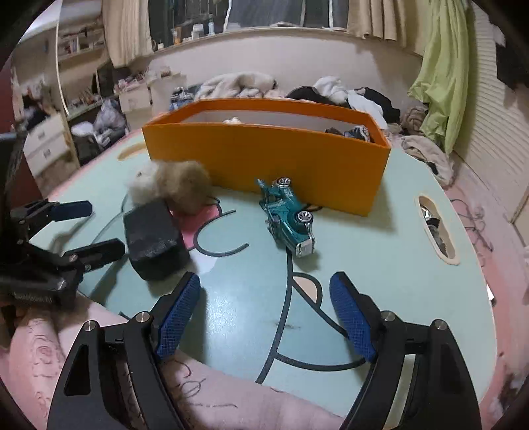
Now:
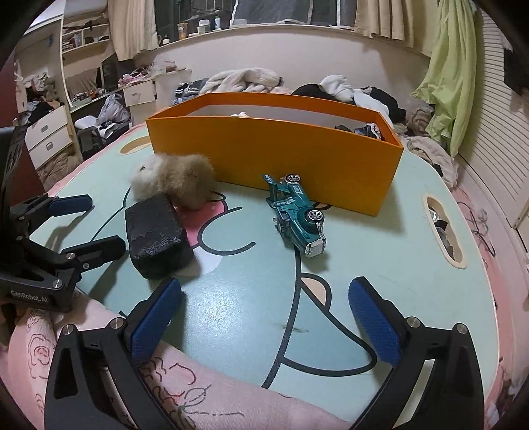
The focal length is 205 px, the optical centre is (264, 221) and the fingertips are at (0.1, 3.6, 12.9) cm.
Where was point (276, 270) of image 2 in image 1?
[268, 270]
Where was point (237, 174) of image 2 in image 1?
[231, 179]
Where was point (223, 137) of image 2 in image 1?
[216, 144]
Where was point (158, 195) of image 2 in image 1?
[156, 200]
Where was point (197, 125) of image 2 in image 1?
[192, 132]
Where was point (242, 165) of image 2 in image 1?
[236, 170]
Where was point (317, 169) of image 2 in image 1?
[309, 172]
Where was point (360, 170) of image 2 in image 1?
[349, 173]
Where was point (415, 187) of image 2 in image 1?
[408, 187]
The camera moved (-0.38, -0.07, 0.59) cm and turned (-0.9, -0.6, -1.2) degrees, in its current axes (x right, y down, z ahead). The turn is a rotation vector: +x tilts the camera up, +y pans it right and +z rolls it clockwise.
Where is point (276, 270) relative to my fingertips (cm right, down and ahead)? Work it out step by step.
In image 1: (268, 270)
Lens distortion: small
Corrected for the turn = (268, 270) rotated by (0.9, 0.6, 1.2) degrees = (269, 267)
Parallax in x = 269 - 276 = -7 px, too small to triangulate
Depth ≈ 12.6 cm
Right of the camera = (x - centre x) · depth / focal length = (276 - 264) · 12.6 / 205 = 0.7 cm
Down from the camera = (y - centre y) · depth / focal length = (270 - 221) · 12.6 / 205 = 3.0 cm
Offset = (right, down, depth) - fingertips = (0.7, 3.0, 12.6) - (0.1, 3.6, 12.9) = (0.6, -0.6, -0.3) cm
Would closing now pinch that exact spot? yes
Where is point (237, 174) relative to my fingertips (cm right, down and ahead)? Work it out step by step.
In image 1: (231, 179)
Lens distortion: small
Corrected for the turn = (231, 179) rotated by (0.9, 0.6, 1.2) degrees = (234, 175)
Parallax in x = 234 - 237 = -3 px, too small to triangulate
Depth ≈ 17.9 cm
Right of the camera = (x - centre x) · depth / focal length = (237 - 264) · 17.9 / 205 = -2.4 cm
Down from the camera = (y - centre y) · depth / focal length = (174 - 221) · 17.9 / 205 = -4.1 cm
Offset = (right, down, depth) - fingertips = (-2.4, -4.1, 17.9) - (0.1, 3.6, 12.9) = (-2.5, -7.7, 5.0) cm
Would closing now pinch that exact spot? no
